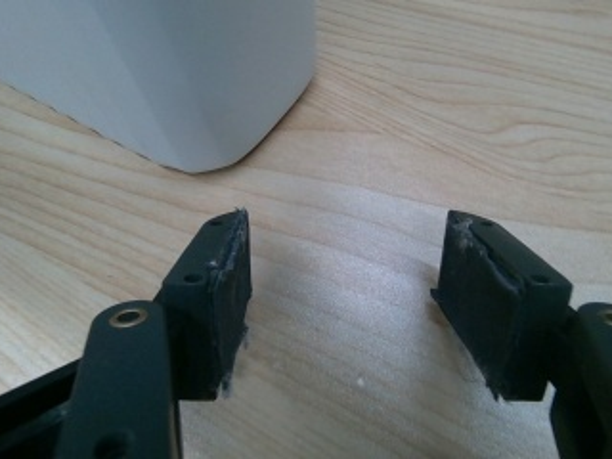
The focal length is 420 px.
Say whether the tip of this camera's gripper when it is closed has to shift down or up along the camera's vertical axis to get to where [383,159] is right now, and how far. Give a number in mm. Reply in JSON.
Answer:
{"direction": "up", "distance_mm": 29}

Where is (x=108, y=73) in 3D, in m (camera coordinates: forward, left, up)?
(0.098, 0.046, 0.037)

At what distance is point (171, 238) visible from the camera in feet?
0.402

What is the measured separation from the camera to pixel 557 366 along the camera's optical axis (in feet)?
0.223

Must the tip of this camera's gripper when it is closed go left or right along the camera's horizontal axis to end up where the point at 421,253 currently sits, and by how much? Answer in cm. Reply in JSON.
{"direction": "right", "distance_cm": 2.1}

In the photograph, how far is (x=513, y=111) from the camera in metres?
0.137

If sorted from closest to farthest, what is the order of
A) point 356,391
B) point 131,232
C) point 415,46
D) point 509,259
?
point 509,259 < point 356,391 < point 131,232 < point 415,46

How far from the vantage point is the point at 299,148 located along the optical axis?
0.136 metres

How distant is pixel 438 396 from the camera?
0.317ft

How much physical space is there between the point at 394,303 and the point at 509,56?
0.106 m

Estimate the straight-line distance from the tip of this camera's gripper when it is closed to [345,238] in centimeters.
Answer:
0.8

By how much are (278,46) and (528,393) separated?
4.02 inches

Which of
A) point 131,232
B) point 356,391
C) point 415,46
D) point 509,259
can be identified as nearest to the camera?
point 509,259

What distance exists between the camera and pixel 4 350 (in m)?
0.110

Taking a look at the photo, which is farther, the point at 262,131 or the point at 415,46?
the point at 415,46

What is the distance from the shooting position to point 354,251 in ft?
0.382

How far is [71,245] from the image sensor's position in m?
0.124

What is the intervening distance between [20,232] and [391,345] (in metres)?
0.115

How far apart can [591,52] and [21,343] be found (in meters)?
0.207

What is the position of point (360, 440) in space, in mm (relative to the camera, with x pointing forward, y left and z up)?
(93, -12, -48)

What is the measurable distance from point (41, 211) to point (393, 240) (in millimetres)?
109

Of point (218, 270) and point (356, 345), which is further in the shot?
point (356, 345)

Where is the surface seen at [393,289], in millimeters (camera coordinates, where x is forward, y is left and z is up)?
(110, -23, -16)

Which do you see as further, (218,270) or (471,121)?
(471,121)

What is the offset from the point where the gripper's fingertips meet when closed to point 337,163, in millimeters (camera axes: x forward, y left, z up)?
(19, 1, 27)

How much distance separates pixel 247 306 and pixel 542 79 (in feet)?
0.417

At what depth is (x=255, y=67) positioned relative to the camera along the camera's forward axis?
11.1 centimetres
